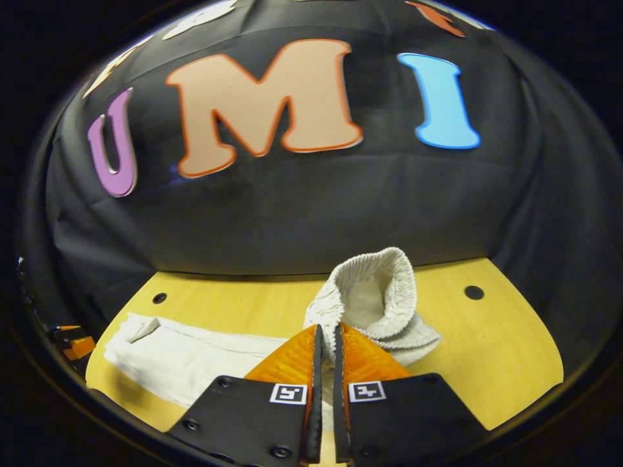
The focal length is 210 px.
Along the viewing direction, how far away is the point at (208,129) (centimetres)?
34.6 cm
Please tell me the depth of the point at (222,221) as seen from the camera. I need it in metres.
0.455 m
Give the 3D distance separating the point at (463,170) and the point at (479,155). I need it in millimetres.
77 mm
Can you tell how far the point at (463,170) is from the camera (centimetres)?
36.5 cm
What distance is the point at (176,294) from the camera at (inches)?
19.9 in
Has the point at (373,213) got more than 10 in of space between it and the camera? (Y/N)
Y
